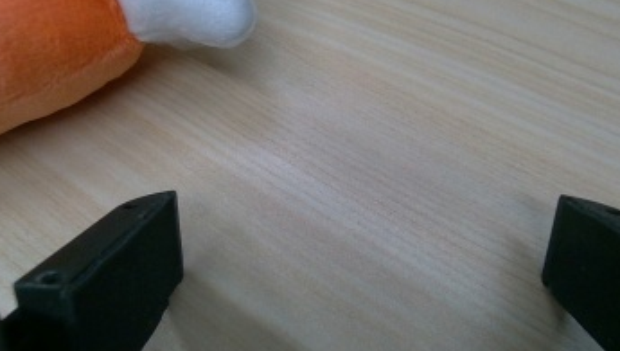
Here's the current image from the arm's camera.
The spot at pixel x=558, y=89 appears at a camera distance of 124mm.
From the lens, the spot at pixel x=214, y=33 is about 104mm away.
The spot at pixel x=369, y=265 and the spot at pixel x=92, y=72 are 88mm apart.
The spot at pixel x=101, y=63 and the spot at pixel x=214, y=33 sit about 31mm from each other.
